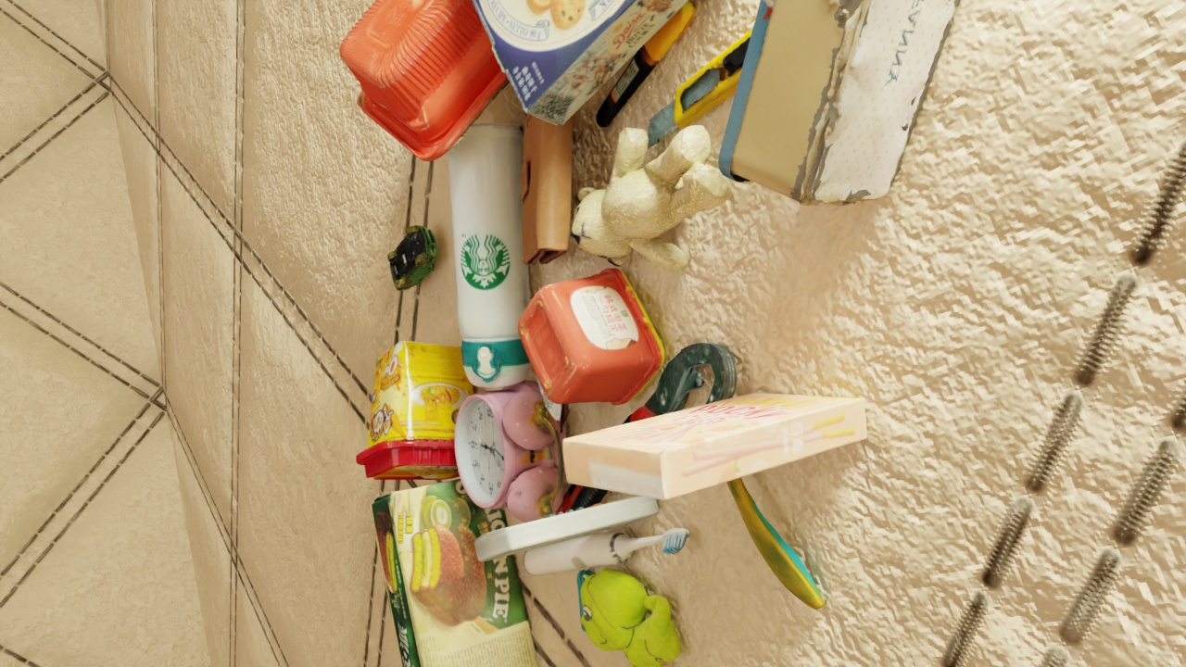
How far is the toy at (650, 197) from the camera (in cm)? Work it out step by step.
Edge pixels: (577, 193), (730, 193)
Real size: about 10.3 cm
Size in pixels = 730 - 577 = 153 px
Focal length: about 850 px
Depth = focal length * real size / size in pixels = 850 * 10.3 / 153 = 57.2 cm
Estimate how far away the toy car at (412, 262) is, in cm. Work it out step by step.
Edge pixels: (411, 226), (411, 287)
Real size: about 6.6 cm
Size in pixels = 287 - 226 = 61 px
Depth = focal length * real size / size in pixels = 850 * 6.6 / 61 = 92.0 cm
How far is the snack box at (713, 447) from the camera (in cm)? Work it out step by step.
Edge pixels: (565, 478), (865, 407)
Real size: about 17.1 cm
Size in pixels = sqrt((865 - 565)^2 + (478 - 407)^2) = 308 px
Depth = focal length * real size / size in pixels = 850 * 17.1 / 308 = 47.2 cm
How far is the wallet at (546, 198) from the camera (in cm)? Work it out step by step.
Edge pixels: (544, 121), (544, 263)
Real size: about 11.1 cm
Size in pixels = 263 - 121 = 142 px
Depth = focal length * real size / size in pixels = 850 * 11.1 / 142 = 66.4 cm
